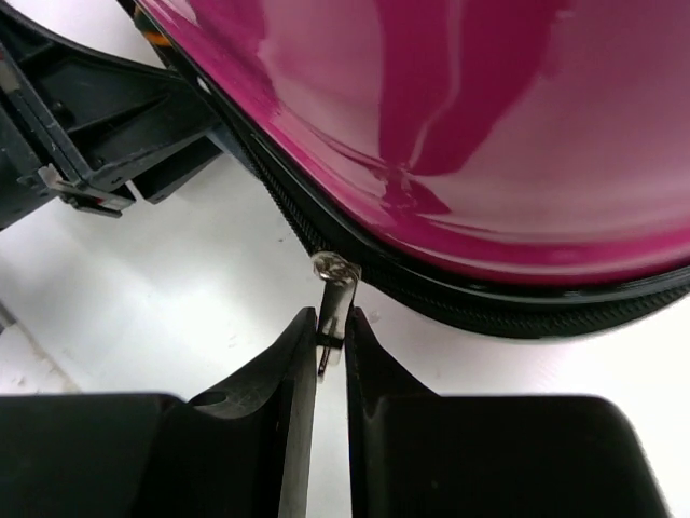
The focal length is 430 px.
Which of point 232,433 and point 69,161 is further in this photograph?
point 69,161

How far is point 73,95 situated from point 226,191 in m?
0.11

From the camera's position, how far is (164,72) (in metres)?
0.20

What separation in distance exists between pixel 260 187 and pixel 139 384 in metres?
0.15

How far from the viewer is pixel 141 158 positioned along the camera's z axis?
0.20 m

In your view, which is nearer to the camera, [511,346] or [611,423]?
[611,423]

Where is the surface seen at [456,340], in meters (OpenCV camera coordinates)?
(0.057, 0.041, 0.223)

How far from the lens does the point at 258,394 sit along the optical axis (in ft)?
0.25

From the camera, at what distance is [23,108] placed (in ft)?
0.59

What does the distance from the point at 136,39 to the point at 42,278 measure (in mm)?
213

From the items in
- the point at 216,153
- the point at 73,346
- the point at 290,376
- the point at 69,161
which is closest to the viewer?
the point at 290,376

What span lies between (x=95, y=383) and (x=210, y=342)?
9.8cm

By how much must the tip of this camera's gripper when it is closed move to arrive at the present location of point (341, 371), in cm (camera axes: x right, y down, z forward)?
(0.2, 4.2, 9.0)

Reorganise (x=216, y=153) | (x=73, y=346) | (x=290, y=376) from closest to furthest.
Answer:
(x=290, y=376) < (x=216, y=153) < (x=73, y=346)

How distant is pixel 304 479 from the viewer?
0.10 metres

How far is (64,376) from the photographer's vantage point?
30.7 cm

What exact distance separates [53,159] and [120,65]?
53 mm

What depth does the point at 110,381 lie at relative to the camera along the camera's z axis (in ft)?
0.96

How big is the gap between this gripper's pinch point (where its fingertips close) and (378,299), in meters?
0.09

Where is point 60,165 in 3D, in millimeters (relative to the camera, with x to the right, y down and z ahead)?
(-123, -42, 182)

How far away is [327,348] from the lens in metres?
0.14

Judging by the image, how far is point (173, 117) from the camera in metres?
0.20

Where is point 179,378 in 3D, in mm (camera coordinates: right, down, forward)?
(-108, 75, 274)

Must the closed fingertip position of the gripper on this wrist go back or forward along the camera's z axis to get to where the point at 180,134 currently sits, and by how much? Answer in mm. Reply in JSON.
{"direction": "forward", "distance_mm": 52}

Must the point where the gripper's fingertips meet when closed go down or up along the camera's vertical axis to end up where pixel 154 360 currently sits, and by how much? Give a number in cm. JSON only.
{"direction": "down", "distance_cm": 4.7}

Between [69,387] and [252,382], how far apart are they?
292mm

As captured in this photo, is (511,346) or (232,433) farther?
(511,346)
